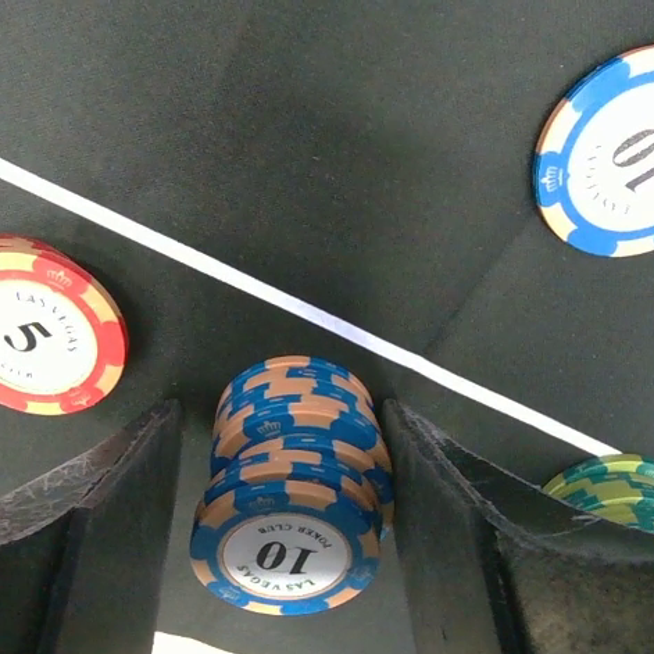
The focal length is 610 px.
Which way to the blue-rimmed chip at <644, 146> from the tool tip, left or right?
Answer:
Right, no doubt.
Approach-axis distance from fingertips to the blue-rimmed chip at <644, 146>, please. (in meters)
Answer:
0.021 meters more.
